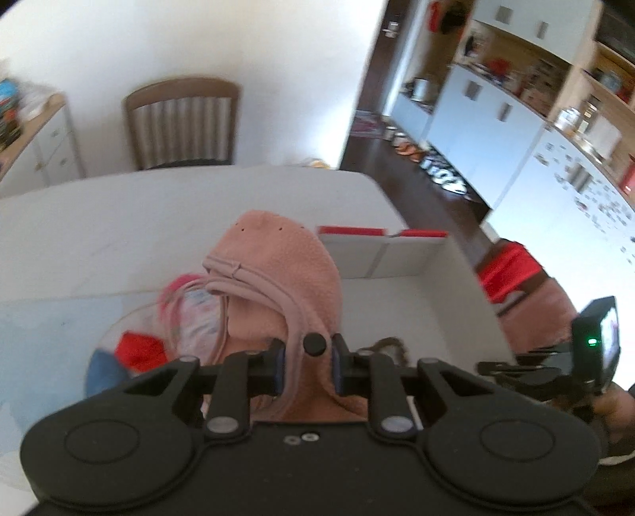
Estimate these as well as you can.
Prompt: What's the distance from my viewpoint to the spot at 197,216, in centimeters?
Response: 46.1 centimeters

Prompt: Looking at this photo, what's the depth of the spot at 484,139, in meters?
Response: 1.688 meters

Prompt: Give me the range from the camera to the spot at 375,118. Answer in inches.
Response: 107.4 inches

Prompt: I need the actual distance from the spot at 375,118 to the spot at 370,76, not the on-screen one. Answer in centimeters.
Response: 46.5 centimeters

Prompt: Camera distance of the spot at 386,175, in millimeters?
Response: 2061 millimeters

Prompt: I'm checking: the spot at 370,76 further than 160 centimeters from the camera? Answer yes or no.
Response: Yes

